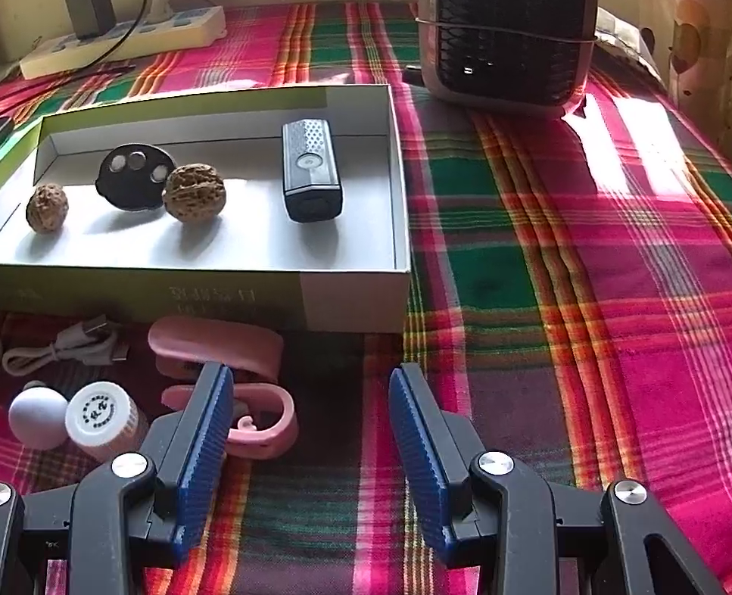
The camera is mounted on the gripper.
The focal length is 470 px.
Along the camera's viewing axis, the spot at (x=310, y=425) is 16 cm out.
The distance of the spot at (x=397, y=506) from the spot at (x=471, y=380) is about 5 cm.
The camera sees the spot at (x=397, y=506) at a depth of 14 cm.
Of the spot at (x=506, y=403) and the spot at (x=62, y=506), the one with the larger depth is the spot at (x=506, y=403).
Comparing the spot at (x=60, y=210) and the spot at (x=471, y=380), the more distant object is the spot at (x=60, y=210).
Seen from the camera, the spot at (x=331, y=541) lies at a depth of 13 cm.
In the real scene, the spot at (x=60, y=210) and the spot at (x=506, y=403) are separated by 24 cm, point to point.
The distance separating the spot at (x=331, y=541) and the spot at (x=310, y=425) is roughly 4 cm.
